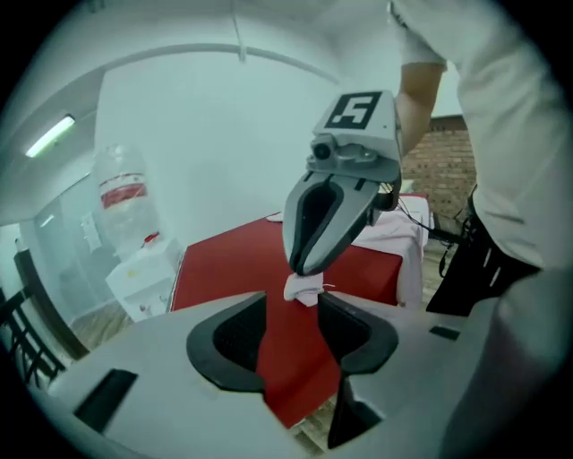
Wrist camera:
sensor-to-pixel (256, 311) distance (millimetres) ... 77
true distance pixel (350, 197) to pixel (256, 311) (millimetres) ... 122
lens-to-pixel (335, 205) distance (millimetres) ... 124
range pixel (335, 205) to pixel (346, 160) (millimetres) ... 47
